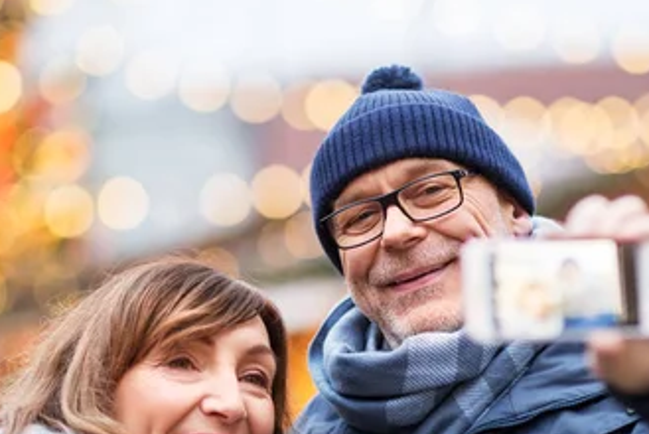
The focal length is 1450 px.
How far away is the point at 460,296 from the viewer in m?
2.42

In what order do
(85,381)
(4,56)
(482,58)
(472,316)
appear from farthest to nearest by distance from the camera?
(482,58) > (4,56) > (85,381) > (472,316)

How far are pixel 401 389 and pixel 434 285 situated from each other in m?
0.19

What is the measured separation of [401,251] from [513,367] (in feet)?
0.93

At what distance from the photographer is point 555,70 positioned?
1601cm

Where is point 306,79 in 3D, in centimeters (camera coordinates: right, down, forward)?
(-15, -120, 1287)

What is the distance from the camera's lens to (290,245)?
27.8 feet

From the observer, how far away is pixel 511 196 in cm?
265

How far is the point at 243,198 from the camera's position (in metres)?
11.0

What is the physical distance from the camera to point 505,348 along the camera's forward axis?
7.72 ft

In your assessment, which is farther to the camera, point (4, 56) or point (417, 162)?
point (4, 56)

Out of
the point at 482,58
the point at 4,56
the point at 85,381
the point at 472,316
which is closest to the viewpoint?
the point at 472,316

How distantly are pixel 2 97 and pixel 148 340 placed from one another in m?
9.95

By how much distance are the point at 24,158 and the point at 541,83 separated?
593 cm

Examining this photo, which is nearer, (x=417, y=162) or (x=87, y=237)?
(x=417, y=162)

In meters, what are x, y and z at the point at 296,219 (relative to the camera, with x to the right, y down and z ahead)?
(-0.17, 0.02, 8.83)

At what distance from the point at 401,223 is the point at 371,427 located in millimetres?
347

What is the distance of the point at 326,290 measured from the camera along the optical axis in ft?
22.6

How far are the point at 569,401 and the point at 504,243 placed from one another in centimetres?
84

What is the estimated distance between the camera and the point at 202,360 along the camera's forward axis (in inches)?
96.0

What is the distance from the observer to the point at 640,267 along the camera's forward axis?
1.51 m

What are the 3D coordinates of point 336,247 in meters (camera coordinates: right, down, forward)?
(0.02, 0.06, 2.72)

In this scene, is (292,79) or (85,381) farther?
(292,79)
